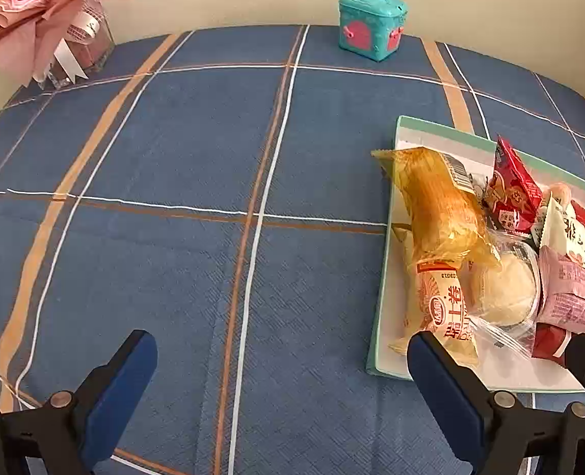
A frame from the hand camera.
Estimate the distance that separates the bare blue checked cloth @ [179, 202] and the surface at [61, 29].

33.1 centimeters

Checking: how far is the bare blue checked cloth @ [179, 202] from my camera right now?

25.3 centimeters

The surface at [375, 390] is how far from the camera?

17.5 centimeters

I'd like to know the distance between the surface at [292, 216] and the surface at [76, 309].

19.3 centimeters

Depth check: which is nearer the camera, the surface at [61, 29] or the surface at [153, 305]?

The surface at [153, 305]

Which object, the surface at [185, 79] or the surface at [292, 216], has more distance to the camera?

The surface at [185, 79]

What distance is the surface at [239, 50] from the camera at?

38.5 centimeters

